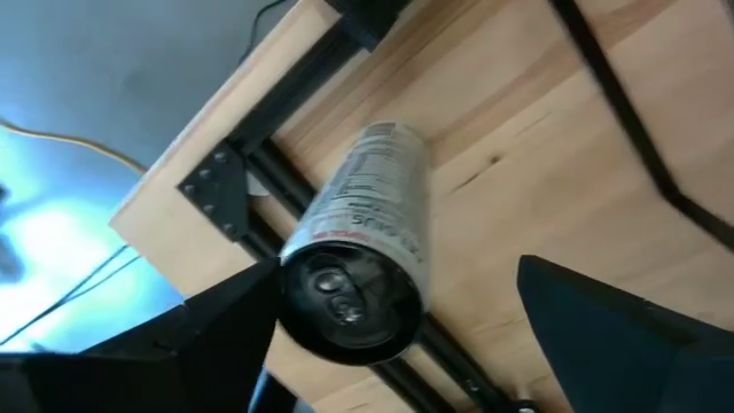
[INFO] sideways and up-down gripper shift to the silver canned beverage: Left: 1.4 cm, then up: 0.5 cm
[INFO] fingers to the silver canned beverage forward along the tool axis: 0.6 cm
